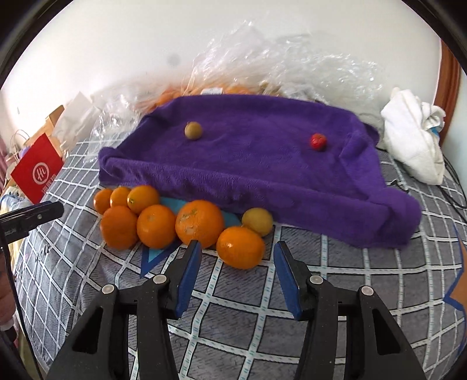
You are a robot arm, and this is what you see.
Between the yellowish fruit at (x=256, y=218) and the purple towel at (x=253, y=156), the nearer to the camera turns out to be the yellowish fruit.
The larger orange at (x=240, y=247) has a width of 4 cm.
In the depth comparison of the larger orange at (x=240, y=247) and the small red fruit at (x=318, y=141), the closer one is the larger orange.
